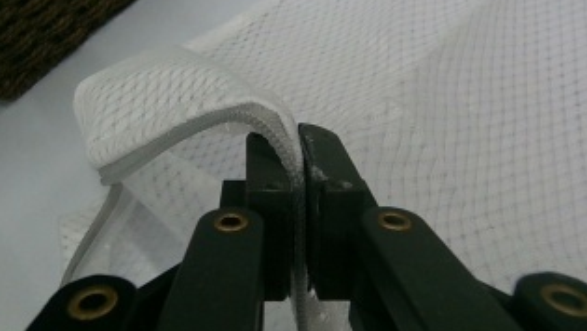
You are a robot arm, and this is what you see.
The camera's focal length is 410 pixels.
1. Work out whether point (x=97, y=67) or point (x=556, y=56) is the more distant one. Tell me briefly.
The farther one is point (x=97, y=67).
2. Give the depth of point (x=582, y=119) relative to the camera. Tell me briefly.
Estimated at 20.2cm.
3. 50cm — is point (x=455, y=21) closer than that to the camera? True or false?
True.
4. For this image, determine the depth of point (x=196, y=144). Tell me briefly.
Roughly 22.2cm.
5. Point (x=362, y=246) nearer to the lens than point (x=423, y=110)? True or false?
True.
